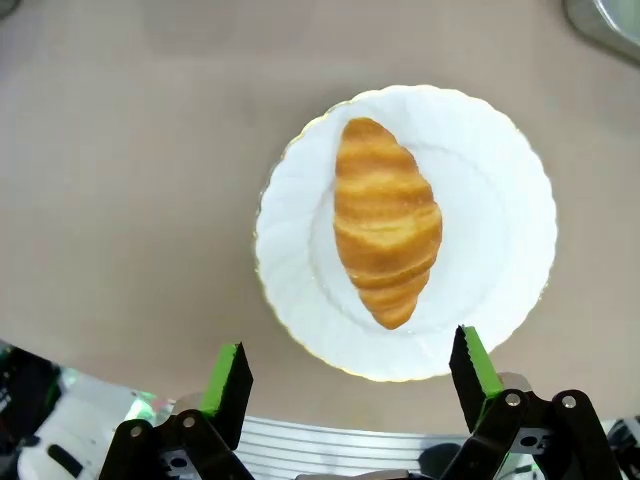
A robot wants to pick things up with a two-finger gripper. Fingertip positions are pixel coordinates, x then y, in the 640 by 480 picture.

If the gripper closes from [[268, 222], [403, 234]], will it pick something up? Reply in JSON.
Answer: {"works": false, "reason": "finger_hits_object"}

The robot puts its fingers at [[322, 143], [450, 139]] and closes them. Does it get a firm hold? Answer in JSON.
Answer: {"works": false, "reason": "slips"}

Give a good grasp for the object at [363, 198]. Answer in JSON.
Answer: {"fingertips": [[318, 228], [451, 232]]}

